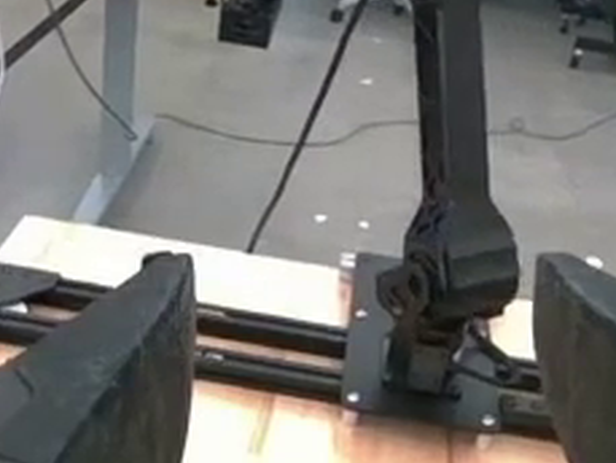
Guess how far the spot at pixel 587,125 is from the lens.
approx. 3.306 m
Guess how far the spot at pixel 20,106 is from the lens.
approx. 2.878 m
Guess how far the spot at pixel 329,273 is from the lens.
approx. 0.855 m
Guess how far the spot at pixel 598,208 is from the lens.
approx. 2.786 m
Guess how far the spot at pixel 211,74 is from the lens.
approx. 3.277 m
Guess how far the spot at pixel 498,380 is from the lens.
approx. 0.730 m
